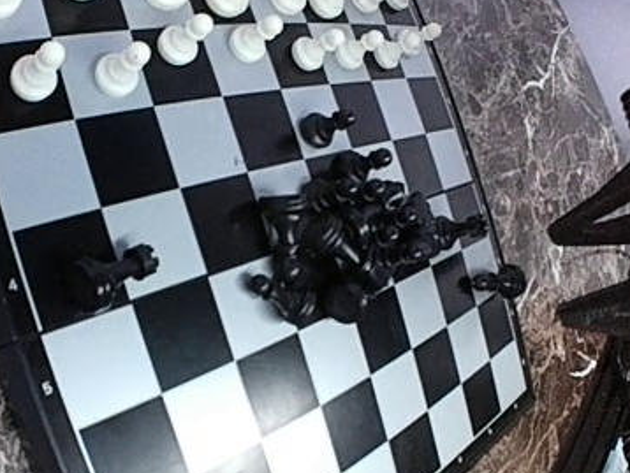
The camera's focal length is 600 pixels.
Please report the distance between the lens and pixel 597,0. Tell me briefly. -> The camera's distance to pixel 597,0 comes out to 61.3 centimeters.
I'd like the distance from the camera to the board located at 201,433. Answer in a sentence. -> The distance between the lens and the board located at 201,433 is 19.7 centimeters.
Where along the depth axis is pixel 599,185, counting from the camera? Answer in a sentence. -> From where the picture was taken, pixel 599,185 is about 53.7 centimeters away.
